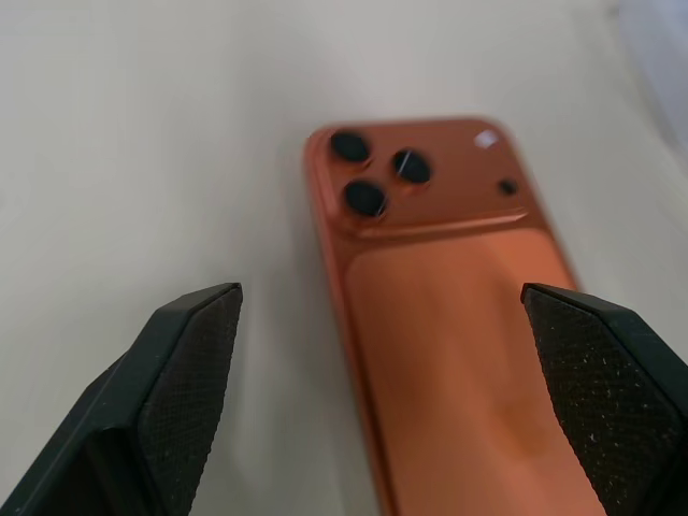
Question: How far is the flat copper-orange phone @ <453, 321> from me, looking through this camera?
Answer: 10.9 centimetres.

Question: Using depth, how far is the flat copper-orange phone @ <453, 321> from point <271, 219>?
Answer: 5.9 centimetres.

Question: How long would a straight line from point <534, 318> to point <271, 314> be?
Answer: 6.5 centimetres.

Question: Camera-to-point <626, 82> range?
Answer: 19.9 centimetres.

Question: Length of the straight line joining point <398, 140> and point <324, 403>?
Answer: 7.9 centimetres.

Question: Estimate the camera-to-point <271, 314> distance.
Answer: 11.4 centimetres.

